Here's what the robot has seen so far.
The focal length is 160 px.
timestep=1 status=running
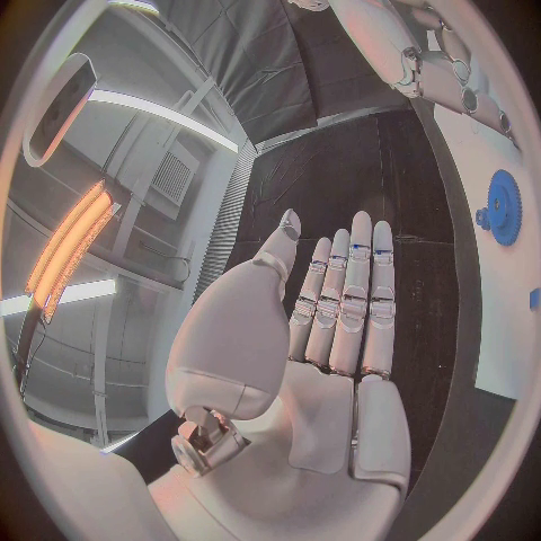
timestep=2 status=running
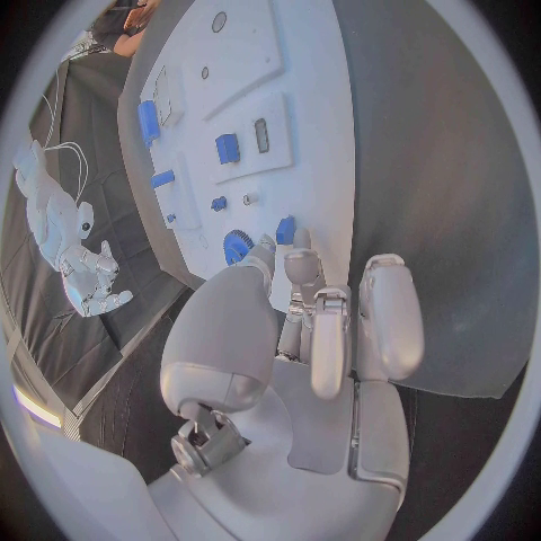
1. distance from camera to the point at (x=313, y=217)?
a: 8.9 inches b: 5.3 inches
b: 5.3 inches
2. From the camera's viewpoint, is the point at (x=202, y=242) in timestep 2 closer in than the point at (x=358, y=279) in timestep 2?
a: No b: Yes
a: No
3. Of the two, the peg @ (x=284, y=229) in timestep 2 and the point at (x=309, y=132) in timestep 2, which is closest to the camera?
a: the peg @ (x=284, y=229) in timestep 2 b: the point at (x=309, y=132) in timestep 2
b: the point at (x=309, y=132) in timestep 2
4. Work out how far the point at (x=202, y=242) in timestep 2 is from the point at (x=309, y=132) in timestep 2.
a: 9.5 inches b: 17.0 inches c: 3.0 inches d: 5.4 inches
a: 9.5 inches
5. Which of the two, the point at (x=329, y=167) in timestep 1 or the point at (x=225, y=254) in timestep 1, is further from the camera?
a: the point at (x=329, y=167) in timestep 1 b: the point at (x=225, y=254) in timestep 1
b: the point at (x=225, y=254) in timestep 1
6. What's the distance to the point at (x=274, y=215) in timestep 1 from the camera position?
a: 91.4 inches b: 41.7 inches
b: 41.7 inches
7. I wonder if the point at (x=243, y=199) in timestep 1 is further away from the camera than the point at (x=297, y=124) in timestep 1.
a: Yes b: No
a: Yes
